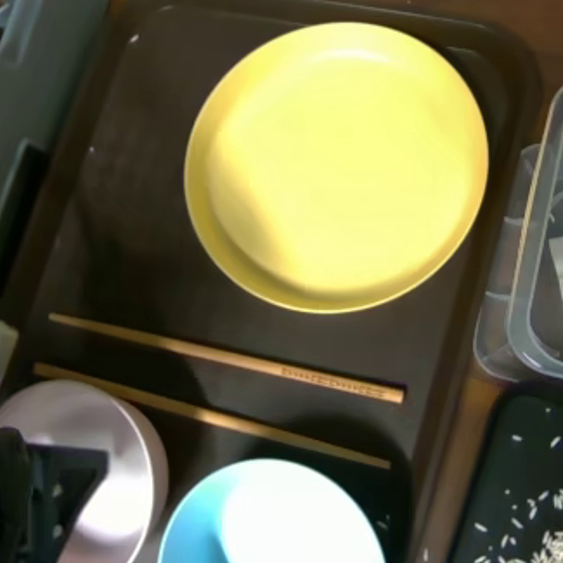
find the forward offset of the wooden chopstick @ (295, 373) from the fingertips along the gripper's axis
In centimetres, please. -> 21.5 centimeters
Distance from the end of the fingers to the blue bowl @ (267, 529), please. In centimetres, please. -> 25.3 centimeters
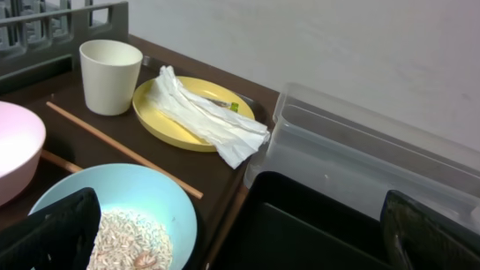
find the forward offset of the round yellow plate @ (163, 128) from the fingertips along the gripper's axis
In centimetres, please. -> 27.9 centimeters
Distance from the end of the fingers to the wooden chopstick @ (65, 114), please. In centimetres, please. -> 34.9 centimeters
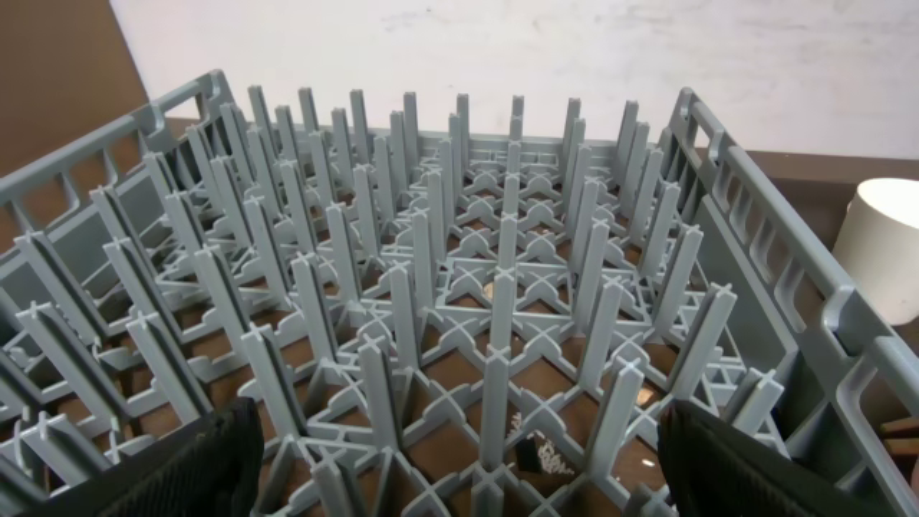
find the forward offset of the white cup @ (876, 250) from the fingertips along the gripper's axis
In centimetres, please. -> 19.8 centimeters
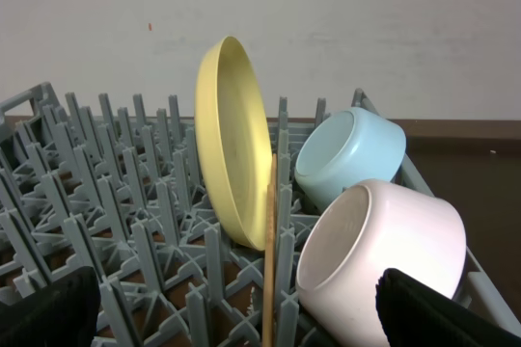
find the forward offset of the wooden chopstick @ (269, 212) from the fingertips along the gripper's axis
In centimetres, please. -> 17.6 centimeters
